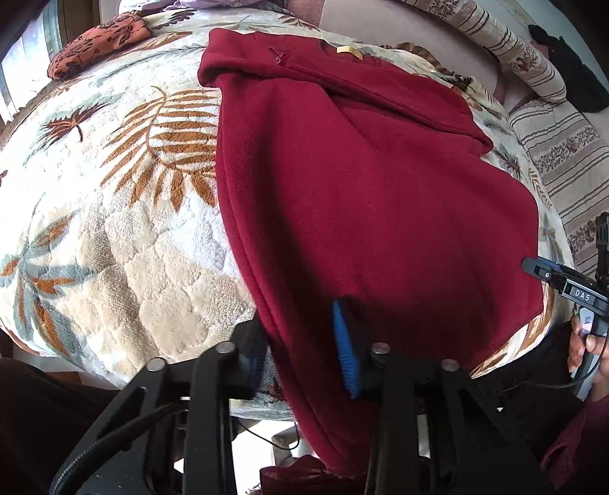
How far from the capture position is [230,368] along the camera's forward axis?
7.1 cm

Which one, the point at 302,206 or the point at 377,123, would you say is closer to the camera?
the point at 302,206

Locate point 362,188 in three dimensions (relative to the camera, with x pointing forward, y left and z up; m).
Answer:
(0.143, -0.039, 0.039)

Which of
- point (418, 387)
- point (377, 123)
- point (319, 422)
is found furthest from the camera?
point (377, 123)

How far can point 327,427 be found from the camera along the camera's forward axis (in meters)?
0.09

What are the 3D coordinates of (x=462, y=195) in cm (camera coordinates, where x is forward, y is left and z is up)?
(17.2, -14.6, 4.9)

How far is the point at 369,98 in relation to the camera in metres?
0.22

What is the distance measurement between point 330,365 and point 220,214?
10.2 cm

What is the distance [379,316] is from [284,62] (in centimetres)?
24.4

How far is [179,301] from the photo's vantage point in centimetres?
11.2

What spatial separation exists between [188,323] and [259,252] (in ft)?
0.18

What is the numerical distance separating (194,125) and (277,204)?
0.11m

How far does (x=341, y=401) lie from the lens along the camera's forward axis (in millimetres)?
97

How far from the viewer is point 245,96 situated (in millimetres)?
166

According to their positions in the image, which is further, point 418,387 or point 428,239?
point 428,239

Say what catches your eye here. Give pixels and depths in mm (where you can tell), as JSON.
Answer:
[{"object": "leaf-patterned blanket", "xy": [113, 213], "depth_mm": 113}, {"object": "orange patterned cloth", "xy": [99, 41]}, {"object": "dark red sweater", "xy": [362, 182], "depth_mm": 145}]

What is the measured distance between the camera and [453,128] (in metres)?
0.25

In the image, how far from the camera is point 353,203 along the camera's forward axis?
0.14m
